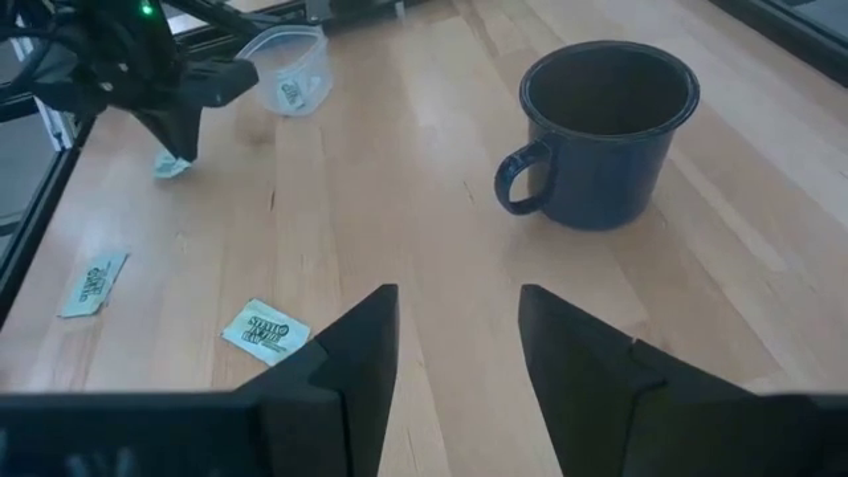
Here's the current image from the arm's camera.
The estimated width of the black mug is 3.3in.
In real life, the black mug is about 5.0in long.
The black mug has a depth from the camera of 12.0in.
